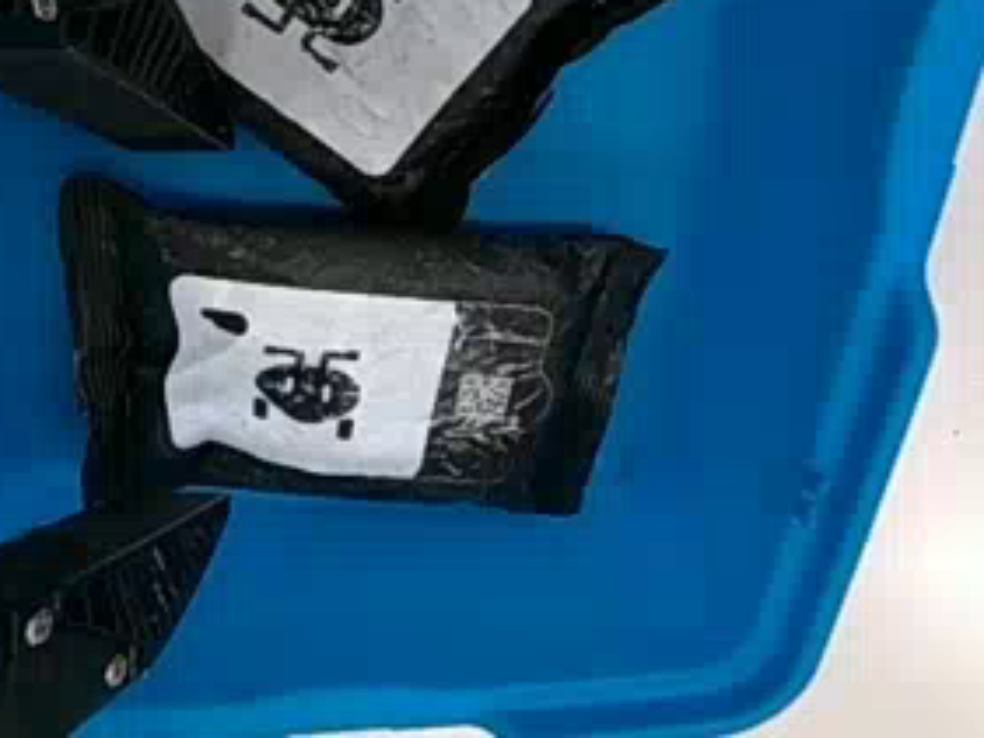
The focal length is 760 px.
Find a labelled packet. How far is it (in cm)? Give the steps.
Pixel: (327, 362)
Edge pixels: (74, 338), (613, 399)
Size in the image = sqrt((613 - 74)**2 + (399 - 338)**2) = 542 px
Real size ~ 13.9 cm
Depth = focal length * real size / size in the image = 760 * 13.9 / 542 = 19.5 cm
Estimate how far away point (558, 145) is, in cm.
19.9
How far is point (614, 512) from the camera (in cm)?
23.7
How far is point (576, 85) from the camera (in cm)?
19.3
